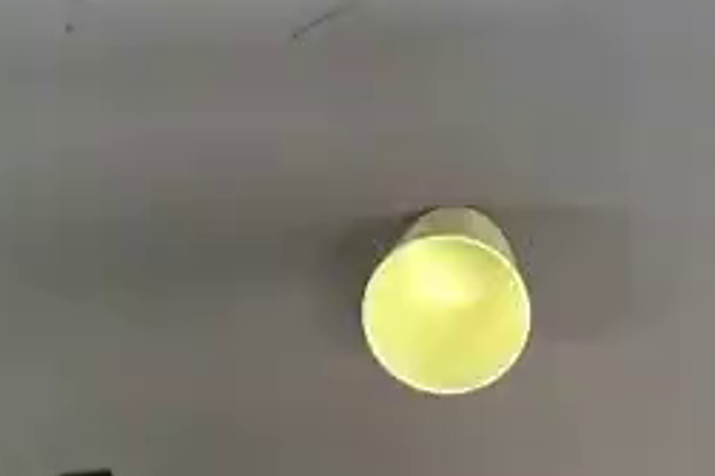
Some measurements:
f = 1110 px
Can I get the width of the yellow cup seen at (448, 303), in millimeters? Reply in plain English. The yellow cup seen at (448, 303) measures 77 mm across.
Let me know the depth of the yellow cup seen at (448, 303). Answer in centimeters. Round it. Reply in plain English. Measured from the camera, the yellow cup seen at (448, 303) is 52 cm away.
